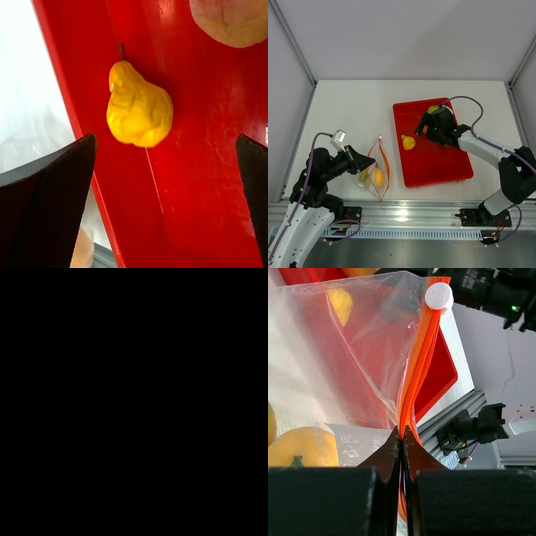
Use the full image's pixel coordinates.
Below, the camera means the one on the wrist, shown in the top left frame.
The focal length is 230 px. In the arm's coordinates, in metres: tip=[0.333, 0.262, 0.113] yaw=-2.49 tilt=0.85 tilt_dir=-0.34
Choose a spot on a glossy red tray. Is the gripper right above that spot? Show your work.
Glossy red tray: pixel (211, 160)
Where the gripper would land: (211, 129)
Error right in the image ≈ 0.000 m
Error up in the image ≈ -0.033 m
Image right, in the arm's axes = (cos(yaw), sin(yaw)) = (cos(-2.49), sin(-2.49)) = (-0.795, -0.606)
Image up, in the arm's axes = (-sin(yaw), cos(yaw)) = (0.606, -0.795)
Move = error right × image right + error up × image up = 0.000 × (-0.795, -0.606) + (-0.033) × (0.606, -0.795) = (-0.020, 0.026) m
Goal = tip + move = (0.333, 0.262) + (-0.020, 0.026) = (0.313, 0.288) m
Length of the move = √((-0.020)² + 0.026²) = 0.033 m
Lined up (within 0.02 m)? 0.033 ≥ 0.02, so no
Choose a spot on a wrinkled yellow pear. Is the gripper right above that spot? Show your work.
Wrinkled yellow pear: pixel (138, 110)
Where the gripper would land: (211, 129)
Error right in the image ≈ -0.043 m
Error up in the image ≈ 0.021 m
Image right, in the arm's axes = (cos(yaw), sin(yaw)) = (cos(-2.49), sin(-2.49)) = (-0.795, -0.606)
Image up, in the arm's axes = (-sin(yaw), cos(yaw)) = (0.606, -0.795)
Move = error right × image right + error up × image up = -0.043 × (-0.795, -0.606) + 0.021 × (0.606, -0.795) = (0.047, 0.009) m
Goal = tip + move = (0.333, 0.262) + (0.047, 0.009) = (0.380, 0.271) m
Length of the move = √(0.047² + 0.009²) = 0.048 m
Lined up (within 0.02 m)? 0.048 ≥ 0.02, so no
